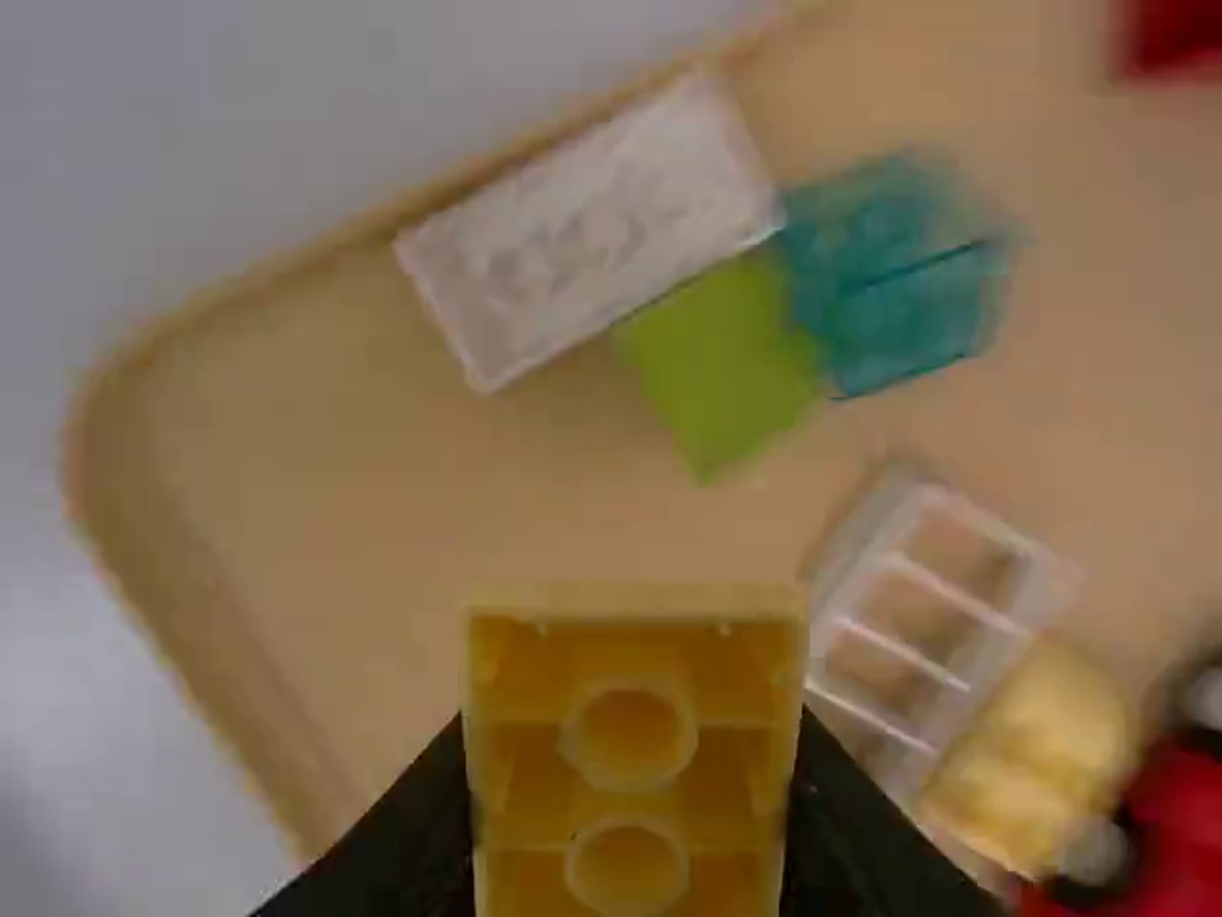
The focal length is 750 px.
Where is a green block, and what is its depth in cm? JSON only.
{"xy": [722, 358], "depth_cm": 13.6}
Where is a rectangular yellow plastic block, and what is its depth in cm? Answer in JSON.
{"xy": [634, 711], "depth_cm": 7.2}
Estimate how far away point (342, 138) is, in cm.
14.9
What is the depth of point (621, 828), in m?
0.07
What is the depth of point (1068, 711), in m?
0.16
